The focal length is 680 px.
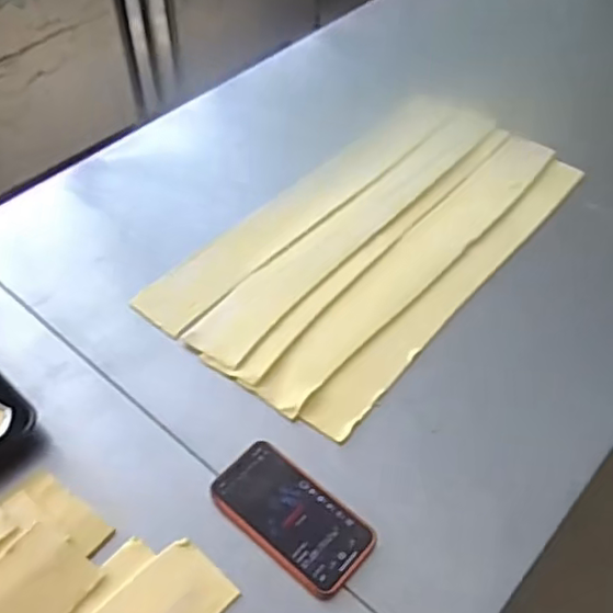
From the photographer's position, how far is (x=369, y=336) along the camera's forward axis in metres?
0.815

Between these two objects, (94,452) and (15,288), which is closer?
(94,452)

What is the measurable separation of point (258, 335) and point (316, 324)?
0.072 metres

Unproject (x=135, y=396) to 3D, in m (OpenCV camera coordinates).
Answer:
(-0.191, 0.101, 0.758)

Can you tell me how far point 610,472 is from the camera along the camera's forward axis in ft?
7.995

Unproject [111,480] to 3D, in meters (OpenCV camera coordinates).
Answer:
(-0.199, 0.178, 0.691)

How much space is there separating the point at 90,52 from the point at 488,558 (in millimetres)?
1872

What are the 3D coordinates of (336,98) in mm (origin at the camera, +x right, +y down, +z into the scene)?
(54, -374, 1242)

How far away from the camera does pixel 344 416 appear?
744 millimetres

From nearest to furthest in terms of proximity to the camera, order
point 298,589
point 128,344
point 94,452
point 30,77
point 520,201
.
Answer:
1. point 298,589
2. point 94,452
3. point 128,344
4. point 520,201
5. point 30,77

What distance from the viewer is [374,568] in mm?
631

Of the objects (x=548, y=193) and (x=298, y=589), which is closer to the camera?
(x=298, y=589)

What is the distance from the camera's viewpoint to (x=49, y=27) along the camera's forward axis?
1888mm

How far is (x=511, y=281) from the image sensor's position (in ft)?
2.823

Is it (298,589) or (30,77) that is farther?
(30,77)

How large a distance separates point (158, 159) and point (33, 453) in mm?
486

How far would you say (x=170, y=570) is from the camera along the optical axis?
631 mm

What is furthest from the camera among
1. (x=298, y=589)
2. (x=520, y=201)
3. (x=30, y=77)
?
(x=30, y=77)

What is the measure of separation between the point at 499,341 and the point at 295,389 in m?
0.249

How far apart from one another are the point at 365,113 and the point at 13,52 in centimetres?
114.5

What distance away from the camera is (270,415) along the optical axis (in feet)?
2.436

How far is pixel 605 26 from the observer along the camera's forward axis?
1379mm

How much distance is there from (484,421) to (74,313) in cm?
50.8
